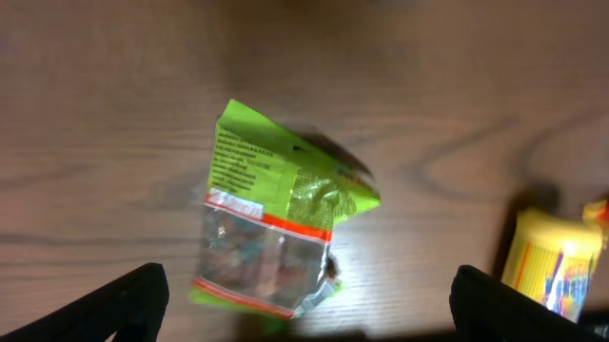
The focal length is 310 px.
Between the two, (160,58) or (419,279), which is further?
(419,279)

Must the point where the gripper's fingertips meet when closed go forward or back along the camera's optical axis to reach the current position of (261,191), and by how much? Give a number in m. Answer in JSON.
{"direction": "forward", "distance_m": 0.132}

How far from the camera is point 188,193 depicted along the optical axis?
26.1cm

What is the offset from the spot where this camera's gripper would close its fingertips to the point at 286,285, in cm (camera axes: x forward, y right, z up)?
(14.1, -1.4, -5.3)

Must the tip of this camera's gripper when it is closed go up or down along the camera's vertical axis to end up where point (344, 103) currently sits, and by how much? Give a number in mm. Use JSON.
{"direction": "up", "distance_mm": 90}

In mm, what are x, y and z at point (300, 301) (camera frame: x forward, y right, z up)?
(237, -5, -100)

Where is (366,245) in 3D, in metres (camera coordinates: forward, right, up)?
(0.281, 0.055, -0.067)

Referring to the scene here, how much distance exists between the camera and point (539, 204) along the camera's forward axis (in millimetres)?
283

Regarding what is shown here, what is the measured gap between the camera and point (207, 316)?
28.5 cm

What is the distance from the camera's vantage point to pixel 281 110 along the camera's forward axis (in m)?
0.253

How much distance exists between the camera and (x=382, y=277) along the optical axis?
28.8cm

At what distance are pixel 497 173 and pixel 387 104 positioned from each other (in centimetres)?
12.0

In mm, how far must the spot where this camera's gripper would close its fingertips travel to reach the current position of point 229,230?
161

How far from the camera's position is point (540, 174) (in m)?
0.278

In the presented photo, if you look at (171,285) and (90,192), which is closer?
(90,192)

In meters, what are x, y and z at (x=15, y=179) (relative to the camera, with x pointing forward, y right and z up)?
(0.250, -0.238, -0.006)

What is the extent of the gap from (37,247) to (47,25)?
18.2 cm

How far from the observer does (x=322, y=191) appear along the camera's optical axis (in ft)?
0.711

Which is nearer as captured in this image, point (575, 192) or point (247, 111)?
point (247, 111)

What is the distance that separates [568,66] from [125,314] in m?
0.349

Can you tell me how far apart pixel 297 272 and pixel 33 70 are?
25.5 centimetres

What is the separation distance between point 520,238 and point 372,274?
0.423ft

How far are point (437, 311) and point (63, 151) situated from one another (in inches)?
14.27

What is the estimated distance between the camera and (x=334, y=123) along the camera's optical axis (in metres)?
0.258

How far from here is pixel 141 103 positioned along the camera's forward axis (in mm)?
245
